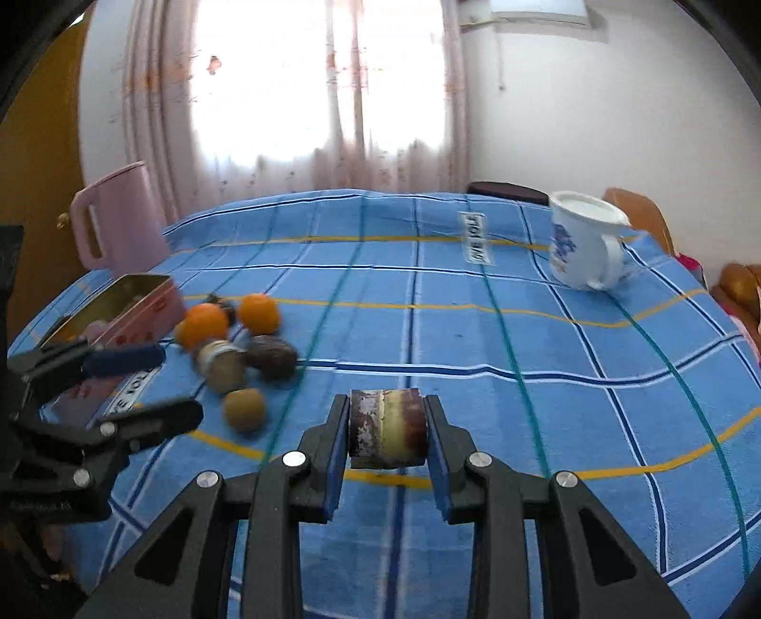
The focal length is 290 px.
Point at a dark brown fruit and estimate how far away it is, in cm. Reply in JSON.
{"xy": [268, 353], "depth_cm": 18.2}
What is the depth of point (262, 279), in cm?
32.1
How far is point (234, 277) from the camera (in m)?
0.336
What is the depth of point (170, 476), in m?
0.124
